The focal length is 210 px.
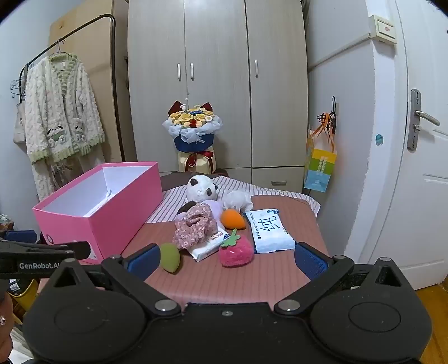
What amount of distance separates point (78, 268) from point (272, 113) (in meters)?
1.21

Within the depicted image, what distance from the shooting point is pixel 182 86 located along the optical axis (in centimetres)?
103.3

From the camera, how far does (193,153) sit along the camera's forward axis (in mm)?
1001

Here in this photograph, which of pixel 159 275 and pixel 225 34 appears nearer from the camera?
pixel 159 275

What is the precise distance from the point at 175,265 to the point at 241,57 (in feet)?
3.65

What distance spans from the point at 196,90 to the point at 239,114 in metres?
0.28

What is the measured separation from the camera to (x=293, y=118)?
1125 mm

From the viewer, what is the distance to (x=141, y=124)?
111.7cm

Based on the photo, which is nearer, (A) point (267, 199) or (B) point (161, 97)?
(A) point (267, 199)

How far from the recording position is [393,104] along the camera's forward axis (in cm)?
46.6

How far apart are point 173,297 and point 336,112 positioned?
3.053 feet

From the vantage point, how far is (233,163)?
4.090 ft

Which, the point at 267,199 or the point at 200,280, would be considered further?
the point at 267,199

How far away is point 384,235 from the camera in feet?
2.20

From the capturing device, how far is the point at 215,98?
3.515ft

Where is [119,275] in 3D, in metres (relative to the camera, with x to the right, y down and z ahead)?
(-0.043, 0.031, 0.072)

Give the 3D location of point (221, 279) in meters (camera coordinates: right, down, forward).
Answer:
(-0.008, 0.129, 0.317)
